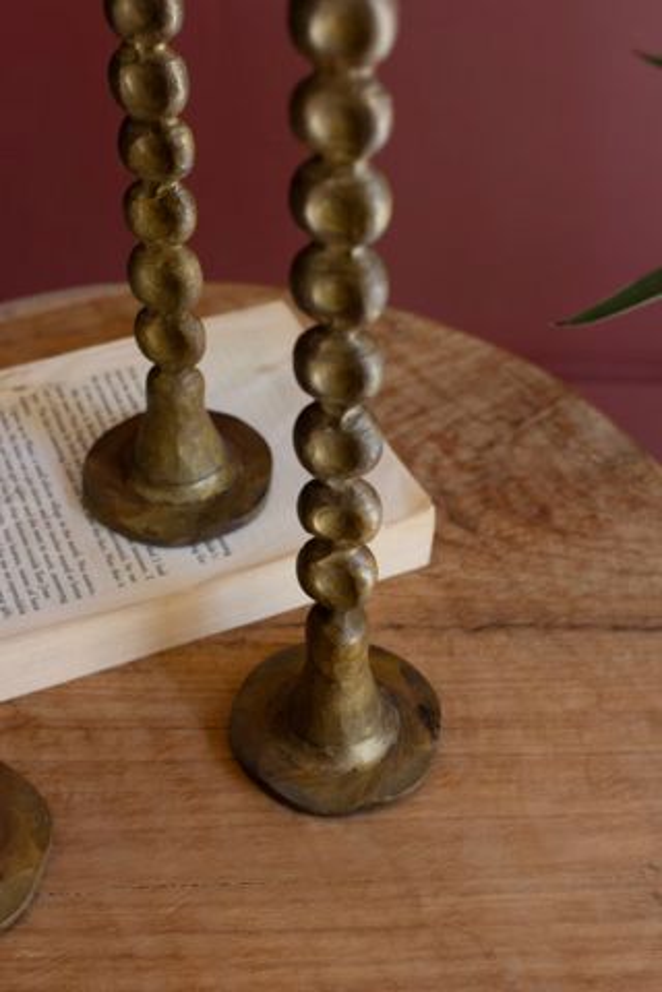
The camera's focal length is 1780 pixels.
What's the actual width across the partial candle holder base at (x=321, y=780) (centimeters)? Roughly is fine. 10 cm.
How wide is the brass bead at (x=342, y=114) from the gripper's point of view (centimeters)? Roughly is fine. 4 cm.
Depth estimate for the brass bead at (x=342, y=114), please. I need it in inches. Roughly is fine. 25 in.
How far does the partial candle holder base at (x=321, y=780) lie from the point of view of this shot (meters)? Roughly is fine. 0.86 m.
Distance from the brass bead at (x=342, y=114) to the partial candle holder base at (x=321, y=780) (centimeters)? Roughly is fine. 35 cm.
